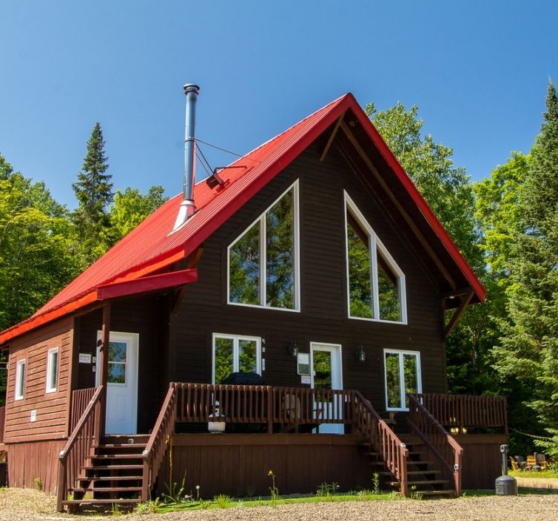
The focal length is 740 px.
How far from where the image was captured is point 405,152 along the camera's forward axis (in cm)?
3852

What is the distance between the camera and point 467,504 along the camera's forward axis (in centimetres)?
1325

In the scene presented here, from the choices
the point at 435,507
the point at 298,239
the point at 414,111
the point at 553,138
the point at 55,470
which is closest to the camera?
the point at 435,507

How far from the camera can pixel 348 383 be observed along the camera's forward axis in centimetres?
1827

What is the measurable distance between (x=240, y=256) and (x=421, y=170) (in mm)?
22083

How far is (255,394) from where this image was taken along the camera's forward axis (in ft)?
48.0

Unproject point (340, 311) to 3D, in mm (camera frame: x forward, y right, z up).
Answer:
(18594, 1540, -1288)

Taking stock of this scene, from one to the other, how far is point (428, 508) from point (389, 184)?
31.0 feet

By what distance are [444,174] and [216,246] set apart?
25309 mm

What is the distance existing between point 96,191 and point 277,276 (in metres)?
31.9

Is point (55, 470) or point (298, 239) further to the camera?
point (298, 239)

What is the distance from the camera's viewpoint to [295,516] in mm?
11045

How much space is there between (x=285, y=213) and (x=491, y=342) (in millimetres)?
22261

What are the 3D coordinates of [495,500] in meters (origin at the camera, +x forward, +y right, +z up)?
(13.86, 4.07, -4.52)

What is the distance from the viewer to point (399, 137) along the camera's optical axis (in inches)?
1546

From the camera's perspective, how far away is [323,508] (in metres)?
12.1

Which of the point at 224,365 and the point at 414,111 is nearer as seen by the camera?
the point at 224,365

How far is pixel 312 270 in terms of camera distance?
18.4 meters

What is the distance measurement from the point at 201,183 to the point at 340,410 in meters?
9.84

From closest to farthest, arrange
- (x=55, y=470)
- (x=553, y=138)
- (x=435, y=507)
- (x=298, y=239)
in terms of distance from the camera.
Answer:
(x=435, y=507) < (x=55, y=470) < (x=298, y=239) < (x=553, y=138)

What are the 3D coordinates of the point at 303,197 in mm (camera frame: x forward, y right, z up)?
(18622, 608, 1590)

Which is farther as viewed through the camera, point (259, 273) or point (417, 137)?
point (417, 137)

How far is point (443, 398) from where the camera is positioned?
57.7 ft
